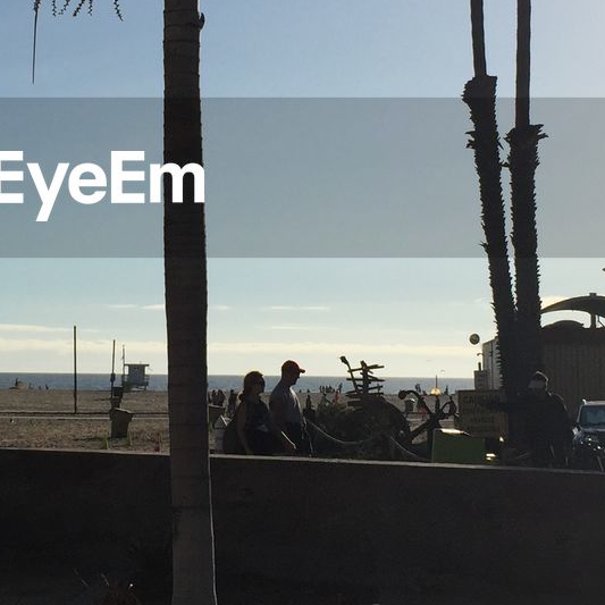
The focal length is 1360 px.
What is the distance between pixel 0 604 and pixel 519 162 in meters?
18.9

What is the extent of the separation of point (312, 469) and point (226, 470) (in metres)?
0.64

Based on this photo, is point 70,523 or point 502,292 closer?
point 70,523

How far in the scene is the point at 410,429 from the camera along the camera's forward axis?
887 inches

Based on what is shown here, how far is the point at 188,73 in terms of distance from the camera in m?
7.36

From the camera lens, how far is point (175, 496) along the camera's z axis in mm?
7345

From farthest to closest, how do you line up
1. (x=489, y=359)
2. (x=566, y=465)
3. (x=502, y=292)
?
(x=489, y=359) > (x=502, y=292) > (x=566, y=465)

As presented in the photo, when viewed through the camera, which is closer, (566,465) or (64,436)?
(566,465)

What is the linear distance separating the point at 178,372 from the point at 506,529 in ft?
12.1

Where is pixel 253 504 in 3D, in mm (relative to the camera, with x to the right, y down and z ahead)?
(-374, 1489, 10271)

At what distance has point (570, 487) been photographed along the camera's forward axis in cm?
987

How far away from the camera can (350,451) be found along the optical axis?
1944 centimetres

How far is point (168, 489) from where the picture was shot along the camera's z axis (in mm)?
10437

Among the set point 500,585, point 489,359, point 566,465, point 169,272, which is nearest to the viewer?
point 169,272

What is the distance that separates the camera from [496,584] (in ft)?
32.6

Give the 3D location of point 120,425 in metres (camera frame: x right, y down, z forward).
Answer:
(-5.17, 3.48, 38.71)

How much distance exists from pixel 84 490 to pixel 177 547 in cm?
346

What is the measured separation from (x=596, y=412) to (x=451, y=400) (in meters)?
10.3

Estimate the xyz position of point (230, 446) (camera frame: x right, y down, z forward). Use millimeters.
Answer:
(-702, 1384, 13303)

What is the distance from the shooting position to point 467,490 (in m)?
10.1

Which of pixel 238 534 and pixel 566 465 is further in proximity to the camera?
pixel 566 465

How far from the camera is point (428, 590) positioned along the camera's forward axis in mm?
9902

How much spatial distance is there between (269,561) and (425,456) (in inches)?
432
